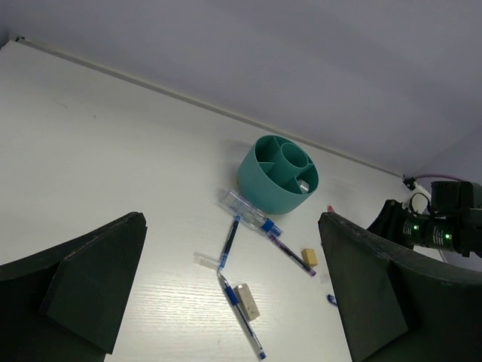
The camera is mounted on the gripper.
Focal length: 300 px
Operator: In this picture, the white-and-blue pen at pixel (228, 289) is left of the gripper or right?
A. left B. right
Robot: A. left
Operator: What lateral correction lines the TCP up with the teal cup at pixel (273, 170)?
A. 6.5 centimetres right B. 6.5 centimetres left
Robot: A. 6.5 centimetres right
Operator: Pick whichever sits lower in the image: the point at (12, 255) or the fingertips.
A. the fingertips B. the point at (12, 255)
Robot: B. the point at (12, 255)
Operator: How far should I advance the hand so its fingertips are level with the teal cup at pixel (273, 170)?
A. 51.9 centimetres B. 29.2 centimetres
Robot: B. 29.2 centimetres
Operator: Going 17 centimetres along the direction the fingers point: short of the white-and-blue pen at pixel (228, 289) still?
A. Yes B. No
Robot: B. No
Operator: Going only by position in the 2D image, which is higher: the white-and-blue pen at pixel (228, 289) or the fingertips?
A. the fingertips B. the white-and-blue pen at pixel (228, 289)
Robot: A. the fingertips
